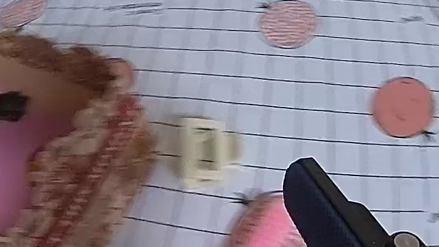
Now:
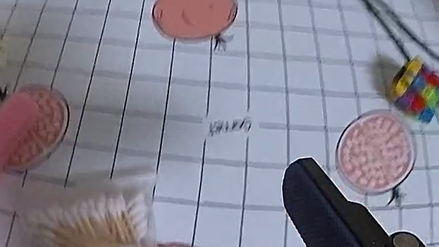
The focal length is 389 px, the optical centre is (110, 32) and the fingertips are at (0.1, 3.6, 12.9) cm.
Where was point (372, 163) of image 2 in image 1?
out of view
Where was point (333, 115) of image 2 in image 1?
out of view
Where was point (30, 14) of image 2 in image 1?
[253, 111]
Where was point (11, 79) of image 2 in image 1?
[252, 183]
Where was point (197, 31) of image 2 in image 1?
[409, 127]
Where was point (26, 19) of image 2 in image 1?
[250, 117]
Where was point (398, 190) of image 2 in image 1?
out of view
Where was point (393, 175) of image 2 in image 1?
out of view
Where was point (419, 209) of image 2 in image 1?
out of view
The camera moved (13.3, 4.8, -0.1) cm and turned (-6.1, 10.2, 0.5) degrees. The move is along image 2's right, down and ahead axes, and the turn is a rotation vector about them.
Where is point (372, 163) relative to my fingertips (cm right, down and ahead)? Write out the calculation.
Same point in image 1: out of view, so can't triangulate
Depth ≈ 20.7 cm
Right of the camera ≈ 17.7 cm
Down from the camera ≈ 8.8 cm
From the fingertips = (right, down, depth) − fingertips = (17.7, 8.8, 20.7) − (0.1, 3.6, 12.9) = (17.6, 5.2, 7.8) cm
Would closing now pinch that exact spot? no
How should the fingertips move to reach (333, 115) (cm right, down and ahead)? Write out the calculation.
Same point in image 1: out of view, so can't triangulate
Depth ≈ 23.2 cm
Right of the camera ≈ 15.4 cm
Down from the camera ≈ 5.7 cm
From the fingertips = (right, down, depth) − fingertips = (15.4, 5.7, 23.2) − (0.1, 3.6, 12.9) = (15.3, 2.1, 10.3) cm
Would closing now pinch that exact spot? no
